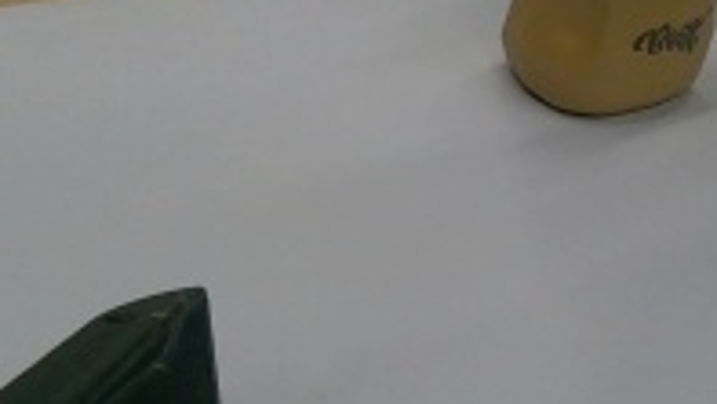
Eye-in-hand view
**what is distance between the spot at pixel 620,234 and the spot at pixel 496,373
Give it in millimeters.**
75

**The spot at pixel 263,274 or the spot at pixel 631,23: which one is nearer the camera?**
spot at pixel 263,274

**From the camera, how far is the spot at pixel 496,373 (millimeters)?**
203

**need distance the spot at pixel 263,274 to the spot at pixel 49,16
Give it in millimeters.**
201

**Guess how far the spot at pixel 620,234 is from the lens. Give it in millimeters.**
248

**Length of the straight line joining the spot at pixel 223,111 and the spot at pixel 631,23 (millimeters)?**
154

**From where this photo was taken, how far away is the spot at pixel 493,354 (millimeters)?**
208

